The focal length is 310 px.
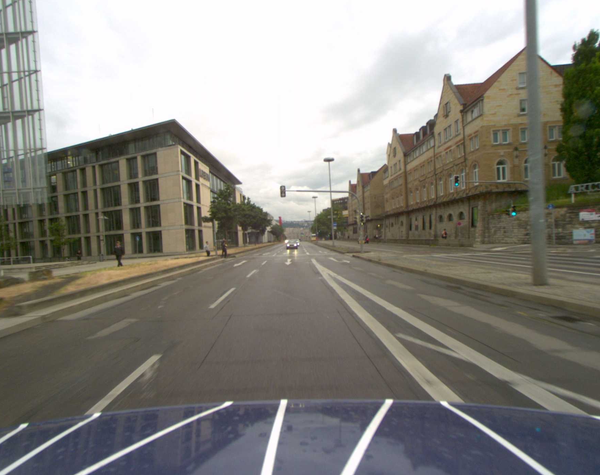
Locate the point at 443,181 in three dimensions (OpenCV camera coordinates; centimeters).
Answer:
(2004, -786, 4531)

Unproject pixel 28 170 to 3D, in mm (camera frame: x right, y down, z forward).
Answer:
(-26928, -6620, 29540)

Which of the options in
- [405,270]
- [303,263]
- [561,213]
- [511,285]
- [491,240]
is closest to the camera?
[511,285]

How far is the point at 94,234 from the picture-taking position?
47.6 m

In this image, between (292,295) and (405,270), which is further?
(405,270)

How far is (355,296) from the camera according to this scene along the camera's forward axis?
8.56 meters

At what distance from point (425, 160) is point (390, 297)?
46688mm

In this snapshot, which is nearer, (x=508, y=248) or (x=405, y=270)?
(x=405, y=270)

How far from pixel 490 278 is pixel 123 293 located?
11.3 metres

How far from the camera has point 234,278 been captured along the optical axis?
13.6 meters

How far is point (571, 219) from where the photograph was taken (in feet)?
81.1

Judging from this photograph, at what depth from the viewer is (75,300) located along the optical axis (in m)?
7.72

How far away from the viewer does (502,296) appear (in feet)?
25.1

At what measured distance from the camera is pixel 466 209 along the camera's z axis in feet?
126

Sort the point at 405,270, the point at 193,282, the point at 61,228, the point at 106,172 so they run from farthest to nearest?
1. the point at 106,172
2. the point at 61,228
3. the point at 405,270
4. the point at 193,282

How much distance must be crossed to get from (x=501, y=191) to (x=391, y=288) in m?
31.2

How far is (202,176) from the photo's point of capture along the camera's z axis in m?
50.9

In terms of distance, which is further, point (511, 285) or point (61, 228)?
point (61, 228)

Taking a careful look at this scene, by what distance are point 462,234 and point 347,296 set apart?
35.8 meters

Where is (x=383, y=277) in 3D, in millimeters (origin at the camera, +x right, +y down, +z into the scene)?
(3150, 1544, 12174)

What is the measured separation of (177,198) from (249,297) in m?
36.7

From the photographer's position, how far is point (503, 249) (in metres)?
25.9

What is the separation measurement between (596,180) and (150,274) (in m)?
34.3
